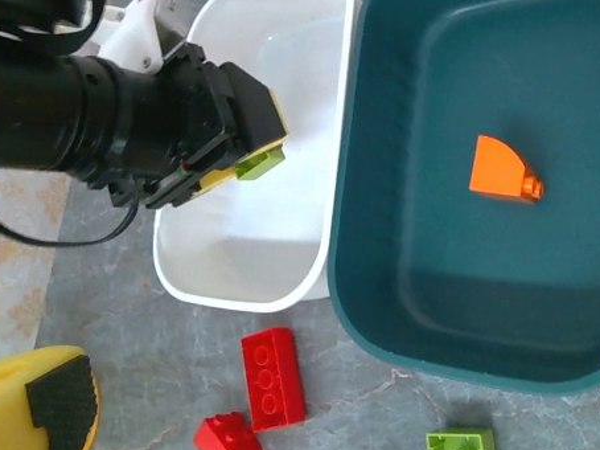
Which of the two, the dark teal tub or the orange quarter-round lego, is further from the camera? -> the dark teal tub
Width across the orange quarter-round lego, please. I need it in cm. -> 3.4 centimeters
How far are the dark teal tub at pixel (374, 127) and the orange quarter-round lego at pixel (502, 171) from each other? I need it in cm. -> 8.5 centimeters
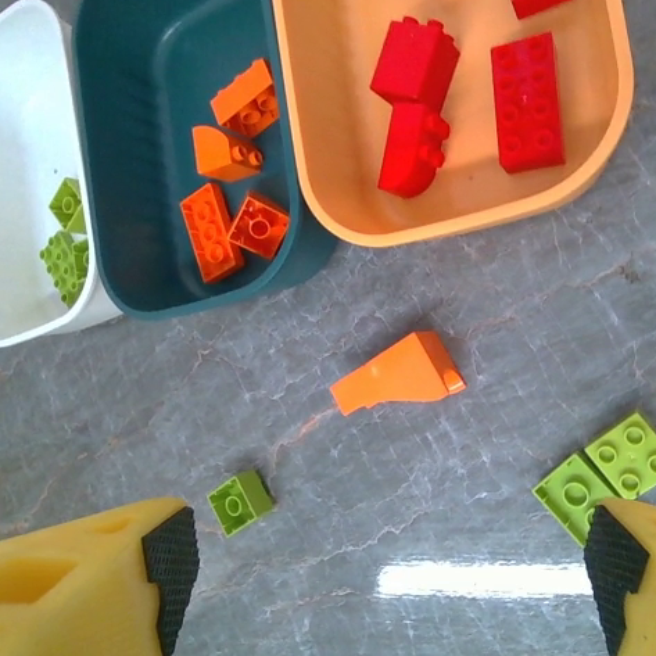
Which of the two, the orange wedge or the small green brick, is further from the camera? -> the small green brick
Width across the small green brick, please. I need it in cm. -> 4.0 centimeters
How far are the small green brick at pixel (242, 502) and the white tub at pixel (2, 158) from each other? I need it in cm. -> 37.2 centimeters
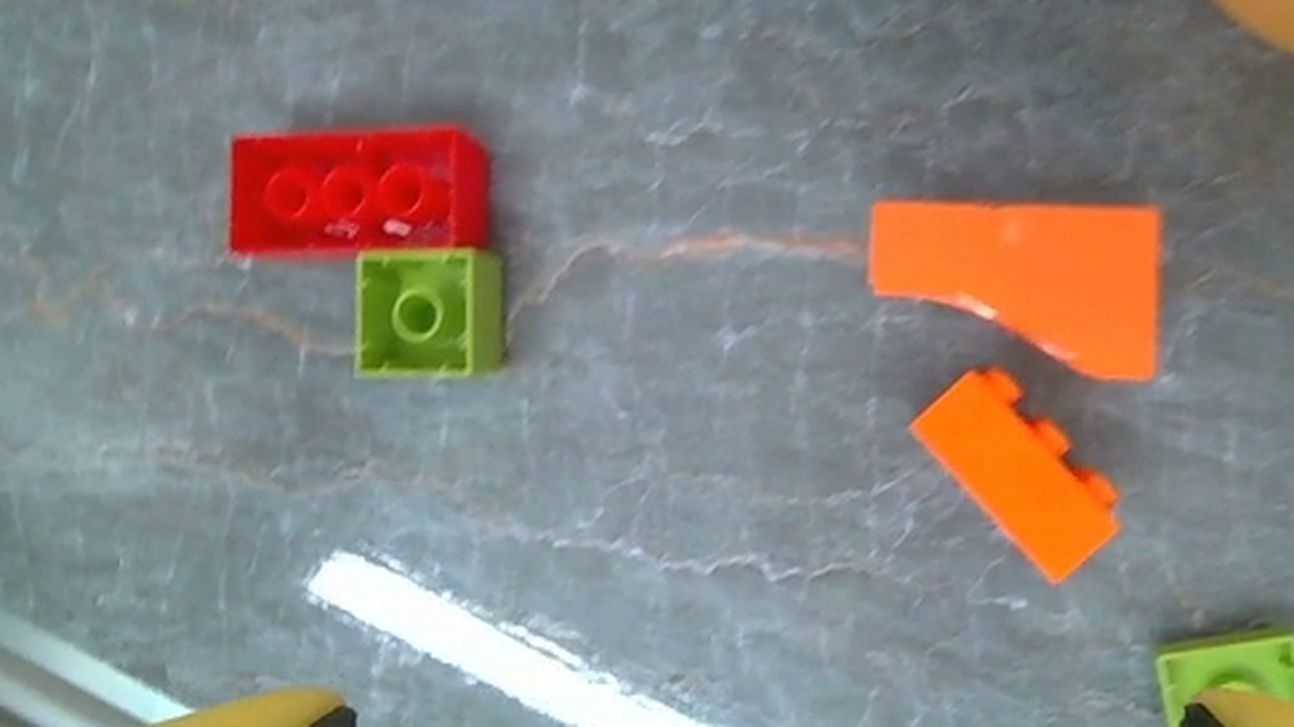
Width across the small orange brick, please. I need it in cm. -> 2.5 centimeters
How far are the orange wedge at pixel (1015, 280) and the small orange brick at pixel (1015, 475) from each other? I need it in cm. -> 4.3 centimeters
